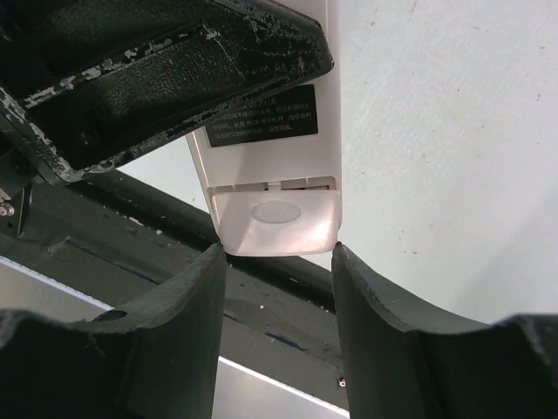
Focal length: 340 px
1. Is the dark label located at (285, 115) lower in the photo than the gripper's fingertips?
no
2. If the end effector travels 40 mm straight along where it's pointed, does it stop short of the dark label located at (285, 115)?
no
